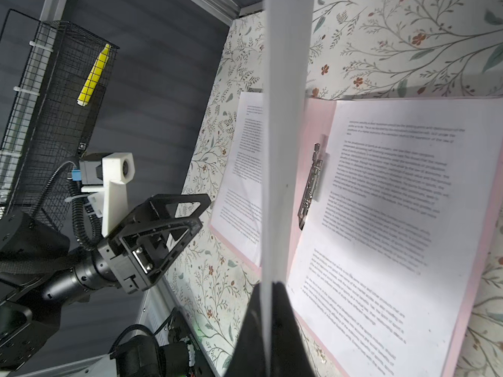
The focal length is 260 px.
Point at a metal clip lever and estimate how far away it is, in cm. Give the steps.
Pixel: (315, 171)
Edges: (300, 228), (320, 146)
Apparent span = √((320 − 300)² + (228 − 146)²) = 84 px
True span ≈ 12.7 cm
Distance from the camera = focal length × true span / apparent span = 260 × 12.7 / 84 = 39.3 cm
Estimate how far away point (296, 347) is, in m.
0.064
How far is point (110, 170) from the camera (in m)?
0.287
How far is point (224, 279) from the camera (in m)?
0.523
